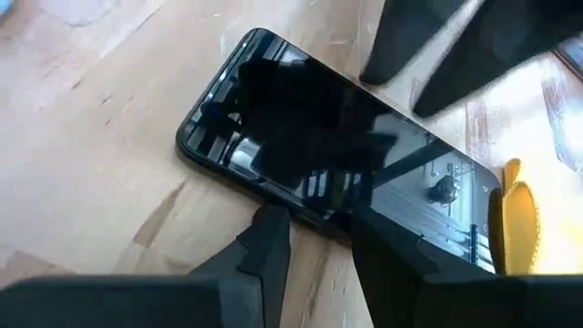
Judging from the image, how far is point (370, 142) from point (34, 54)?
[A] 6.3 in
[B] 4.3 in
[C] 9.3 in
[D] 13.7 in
[B] 4.3 in
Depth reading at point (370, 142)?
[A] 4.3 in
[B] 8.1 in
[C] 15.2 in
[A] 4.3 in
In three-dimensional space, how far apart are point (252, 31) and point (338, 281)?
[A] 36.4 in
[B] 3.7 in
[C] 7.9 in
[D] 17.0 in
[B] 3.7 in
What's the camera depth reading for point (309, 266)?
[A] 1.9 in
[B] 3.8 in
[B] 3.8 in
